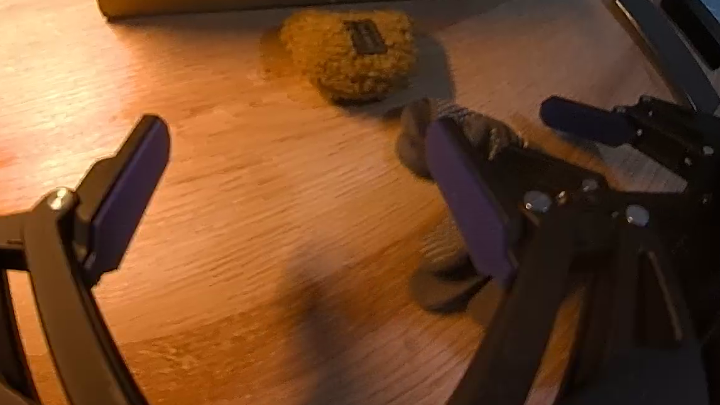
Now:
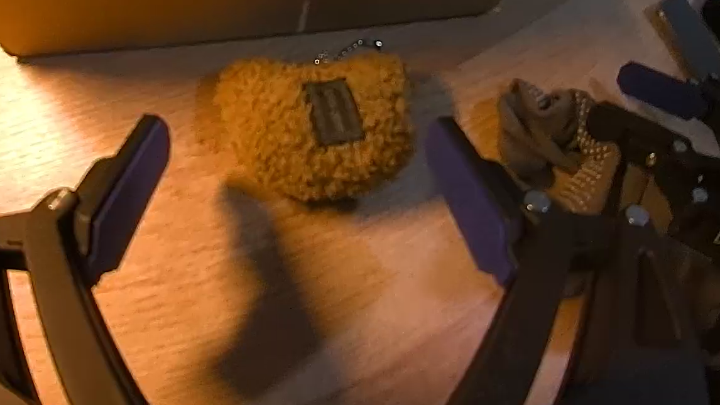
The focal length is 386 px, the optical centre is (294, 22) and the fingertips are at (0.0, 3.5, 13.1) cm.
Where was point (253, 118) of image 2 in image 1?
[313, 40]
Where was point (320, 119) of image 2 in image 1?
[357, 40]
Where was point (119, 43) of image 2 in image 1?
[200, 5]
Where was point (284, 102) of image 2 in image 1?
[334, 29]
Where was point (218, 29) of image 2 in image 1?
out of view
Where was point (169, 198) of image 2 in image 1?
[247, 108]
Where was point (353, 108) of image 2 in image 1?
[378, 35]
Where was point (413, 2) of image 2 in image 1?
out of view
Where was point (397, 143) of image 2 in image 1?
[408, 57]
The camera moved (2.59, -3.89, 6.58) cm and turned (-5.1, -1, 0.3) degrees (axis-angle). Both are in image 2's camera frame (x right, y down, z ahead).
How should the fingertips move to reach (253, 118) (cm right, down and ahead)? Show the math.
In image 1: (313, 40)
Lens distortion: small
Corrected for the turn = (313, 40) rotated by (5.1, 1, -0.3) degrees = (320, 6)
Parallax in y = 6 - 118 = -112 px
Pixels from centre = 6 - 22 = -16 px
Depth = (focal length * move down - pixels from centre * move ahead) / parallax = (386 * (-3.89) - (-16) * 6.58) / (-112) = (-1501.54 - (-105.28)) / (-112) = -1396.26 / (-112) = 12.5 cm
Right of the camera = (x - centre x) * depth / focal length = (253 - 294) * 12.5 / 386 = -1.3 cm
Down from the camera = (y - centre y) * depth / focal length = (118 - 22) * 12.5 / 386 = 3.1 cm
From the fingertips = (right, down, depth) - fingertips = (-1.3, 3.1, 12.5) - (0.0, 3.5, 13.1) = (-1.3, -0.4, -0.6) cm
Between the fingers? yes
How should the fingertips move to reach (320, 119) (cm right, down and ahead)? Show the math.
In image 1: (357, 40)
Lens distortion: small
Corrected for the turn = (357, 40) rotated by (5.1, 1, -0.3) degrees = (364, 5)
Parallax in y = 5 - 119 = -114 px
Pixels from centre = 5 - 22 = -17 px
Depth = (focal length * move down - pixels from centre * move ahead) / parallax = (386 * (-3.89) - (-17) * 6.58) / (-114) = (-1501.54 - (-111.86)) / (-114) = -1389.68 / (-114) = 12.2 cm
Right of the camera: about 0.9 cm
Down from the camera: about 3.2 cm
From the fingertips = (right, down, depth) - fingertips = (0.9, 3.2, 12.2) - (0.0, 3.5, 13.1) = (0.9, -0.3, -0.9) cm
Between the fingers? yes
